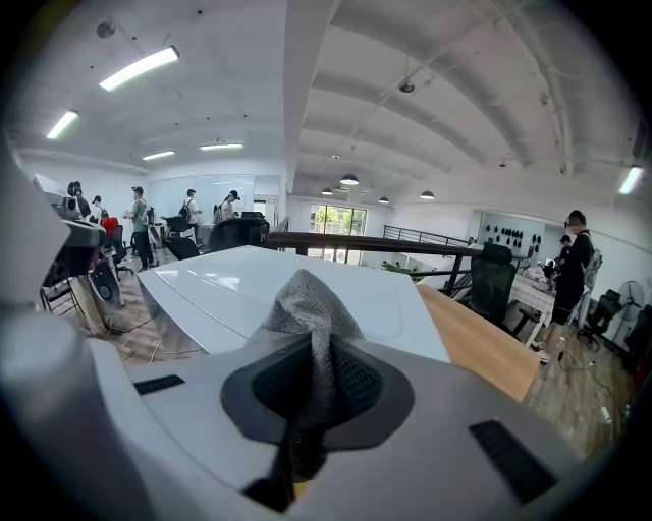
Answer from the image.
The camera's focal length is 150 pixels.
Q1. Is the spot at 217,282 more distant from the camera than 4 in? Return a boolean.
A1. True

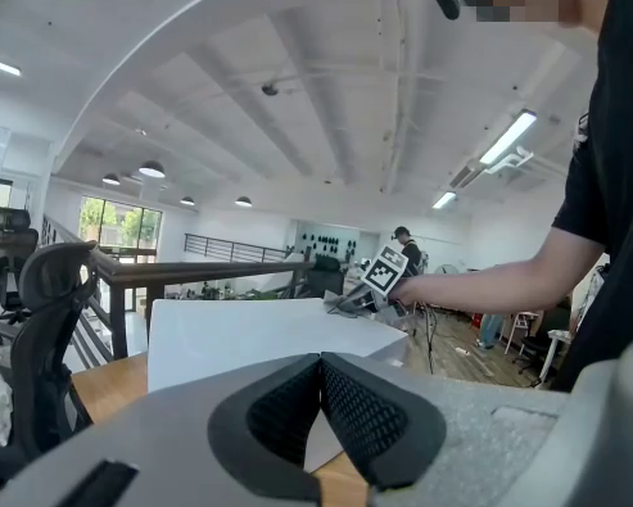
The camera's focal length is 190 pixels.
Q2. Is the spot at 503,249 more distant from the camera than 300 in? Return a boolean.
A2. False

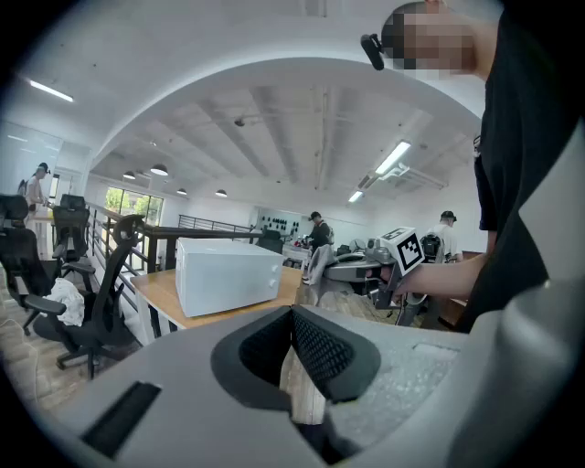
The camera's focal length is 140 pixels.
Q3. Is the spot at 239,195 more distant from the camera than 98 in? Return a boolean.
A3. True

